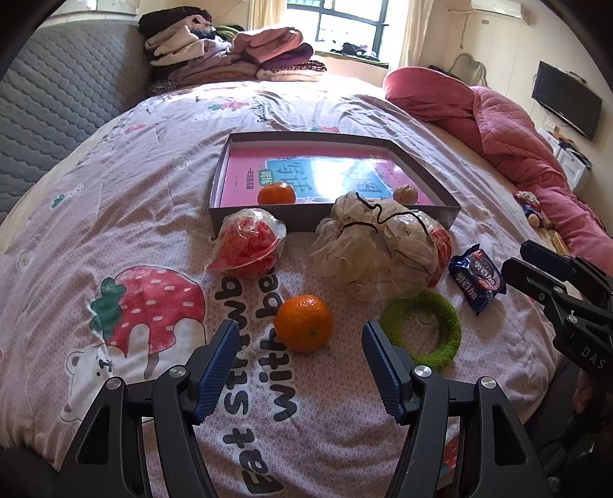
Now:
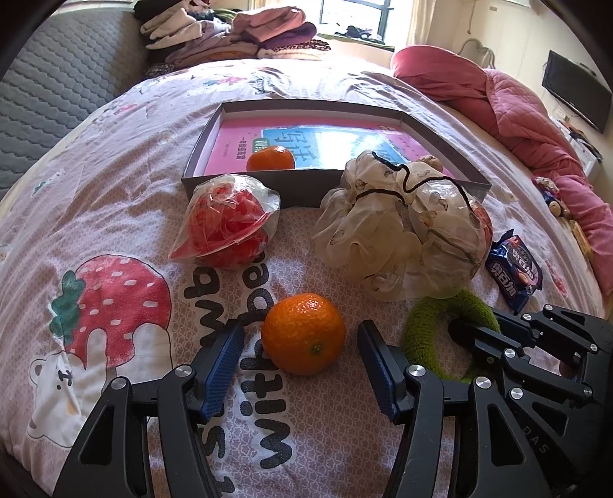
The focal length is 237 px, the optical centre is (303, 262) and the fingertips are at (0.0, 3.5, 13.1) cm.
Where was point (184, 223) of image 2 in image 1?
[219, 245]
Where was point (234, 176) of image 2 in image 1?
[253, 211]
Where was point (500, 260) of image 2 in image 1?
[462, 270]
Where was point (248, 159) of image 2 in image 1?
[258, 194]
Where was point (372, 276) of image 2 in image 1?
[354, 282]
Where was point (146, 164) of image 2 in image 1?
[167, 188]
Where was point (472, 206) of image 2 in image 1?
[430, 231]
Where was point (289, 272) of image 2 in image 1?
[292, 281]
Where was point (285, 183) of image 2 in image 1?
[288, 214]
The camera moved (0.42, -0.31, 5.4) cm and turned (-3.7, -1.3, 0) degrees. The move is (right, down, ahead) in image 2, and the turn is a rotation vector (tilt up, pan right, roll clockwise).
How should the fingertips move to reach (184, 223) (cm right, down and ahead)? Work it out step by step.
In image 1: (219, 245)
Lens distortion: too large to triangulate
Estimated depth ≈ 11.3 cm
Right of the camera ≈ -6.3 cm
Down from the camera ≈ -2.1 cm
Offset = (right, down, depth) - fingertips = (-6.3, -2.1, 11.3) - (0.0, 3.5, 13.1) = (-6.3, -5.6, -1.8) cm
Between the fingers? no
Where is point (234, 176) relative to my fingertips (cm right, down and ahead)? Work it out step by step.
In image 1: (253, 211)
Lens distortion: too large to triangulate
Estimated depth ≈ 12.2 cm
Right of the camera ≈ -3.8 cm
Down from the camera ≈ -4.8 cm
Offset = (right, down, depth) - fingertips = (-3.8, -4.8, 12.2) - (0.0, 3.5, 13.1) = (-3.8, -8.3, -0.9) cm
Between the fingers? no
